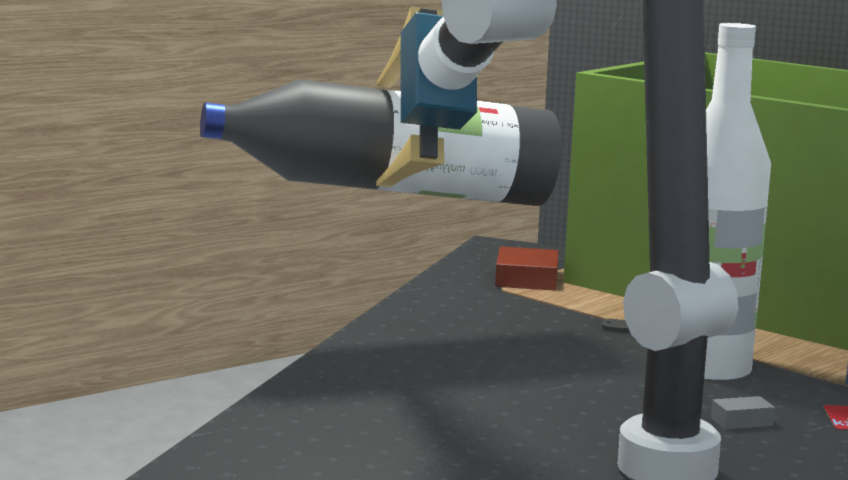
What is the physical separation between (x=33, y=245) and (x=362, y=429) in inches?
105.31

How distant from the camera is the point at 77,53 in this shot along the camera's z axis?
366.6 cm

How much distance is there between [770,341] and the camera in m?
1.44

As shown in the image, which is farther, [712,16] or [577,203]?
[712,16]

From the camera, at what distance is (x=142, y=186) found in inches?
151.50

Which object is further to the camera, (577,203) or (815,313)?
(577,203)

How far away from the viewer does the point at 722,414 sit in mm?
1221

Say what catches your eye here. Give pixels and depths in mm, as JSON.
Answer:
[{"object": "block", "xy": [742, 412], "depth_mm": 1218}, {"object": "bottle", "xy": [374, 136], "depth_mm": 1308}]

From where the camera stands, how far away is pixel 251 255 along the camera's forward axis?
4.09 meters

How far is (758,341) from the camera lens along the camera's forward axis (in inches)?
56.53

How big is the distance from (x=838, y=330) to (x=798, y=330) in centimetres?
4.0

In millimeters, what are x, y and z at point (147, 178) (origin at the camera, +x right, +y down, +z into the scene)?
(-691, -154, 3851)

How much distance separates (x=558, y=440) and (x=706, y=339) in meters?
0.16

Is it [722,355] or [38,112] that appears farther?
[38,112]

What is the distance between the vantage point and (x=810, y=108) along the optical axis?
1401mm

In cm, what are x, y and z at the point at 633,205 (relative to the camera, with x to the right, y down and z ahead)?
(20.9, -3.4, 153.7)

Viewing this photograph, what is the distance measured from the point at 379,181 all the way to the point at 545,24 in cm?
27.7

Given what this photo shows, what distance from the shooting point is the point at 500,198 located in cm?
137.4
